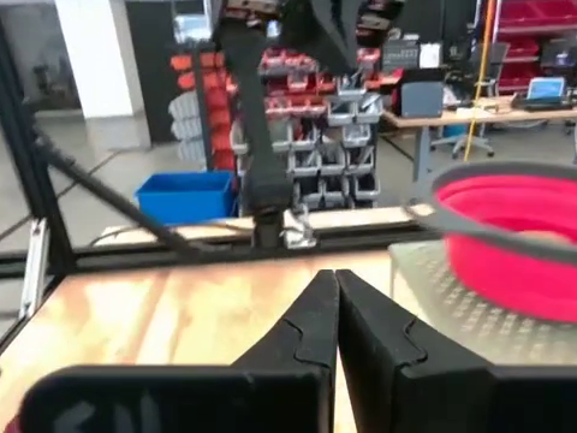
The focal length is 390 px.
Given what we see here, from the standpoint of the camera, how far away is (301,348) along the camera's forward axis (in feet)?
0.203

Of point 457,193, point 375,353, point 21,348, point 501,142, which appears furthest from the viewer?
point 501,142

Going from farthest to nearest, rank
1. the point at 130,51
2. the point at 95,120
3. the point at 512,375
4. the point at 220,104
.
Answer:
the point at 95,120, the point at 130,51, the point at 220,104, the point at 512,375

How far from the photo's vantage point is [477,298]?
31.7 cm

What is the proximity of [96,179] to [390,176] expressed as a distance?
3027 millimetres

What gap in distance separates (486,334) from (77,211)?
129.79 inches

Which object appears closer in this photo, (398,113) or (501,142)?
(398,113)

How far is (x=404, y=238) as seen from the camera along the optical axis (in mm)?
708

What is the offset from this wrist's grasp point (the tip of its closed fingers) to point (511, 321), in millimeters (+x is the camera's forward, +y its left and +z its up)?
(180, -157, -61)

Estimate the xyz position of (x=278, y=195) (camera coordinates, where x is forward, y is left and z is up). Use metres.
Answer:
(0.647, 0.017, 0.035)

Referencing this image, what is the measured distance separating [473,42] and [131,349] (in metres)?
5.032

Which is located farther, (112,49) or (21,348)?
(112,49)

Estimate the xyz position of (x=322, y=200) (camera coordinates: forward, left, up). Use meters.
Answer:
(2.458, -0.219, 0.103)

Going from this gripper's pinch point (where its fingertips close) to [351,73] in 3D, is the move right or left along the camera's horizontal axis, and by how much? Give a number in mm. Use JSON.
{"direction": "right", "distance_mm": 41}

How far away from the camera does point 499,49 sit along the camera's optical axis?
3746mm

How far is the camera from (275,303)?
57.7 centimetres

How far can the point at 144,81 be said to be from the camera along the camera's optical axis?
4631 millimetres

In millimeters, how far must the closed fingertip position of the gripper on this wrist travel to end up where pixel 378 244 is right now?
612

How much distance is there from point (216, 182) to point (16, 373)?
2113 mm

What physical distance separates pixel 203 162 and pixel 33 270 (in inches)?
91.43

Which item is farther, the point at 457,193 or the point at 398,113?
the point at 398,113

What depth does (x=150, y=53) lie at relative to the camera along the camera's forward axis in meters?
4.498

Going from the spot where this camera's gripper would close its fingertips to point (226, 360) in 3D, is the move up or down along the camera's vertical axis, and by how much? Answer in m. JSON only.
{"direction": "down", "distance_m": 0.159}

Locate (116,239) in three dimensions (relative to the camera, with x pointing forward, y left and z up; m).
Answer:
(0.768, 0.341, -0.046)

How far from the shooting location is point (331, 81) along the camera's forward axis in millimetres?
2210

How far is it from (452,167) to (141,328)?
45.1 cm

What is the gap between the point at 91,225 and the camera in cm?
278.3
